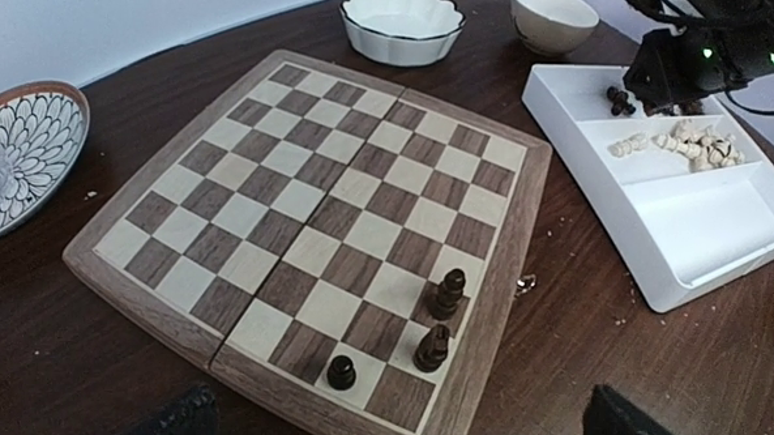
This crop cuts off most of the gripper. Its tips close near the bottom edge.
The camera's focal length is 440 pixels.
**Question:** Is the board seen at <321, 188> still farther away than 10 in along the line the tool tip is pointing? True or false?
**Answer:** false

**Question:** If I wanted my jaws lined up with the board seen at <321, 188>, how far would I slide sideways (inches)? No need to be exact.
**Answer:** 2 to the left

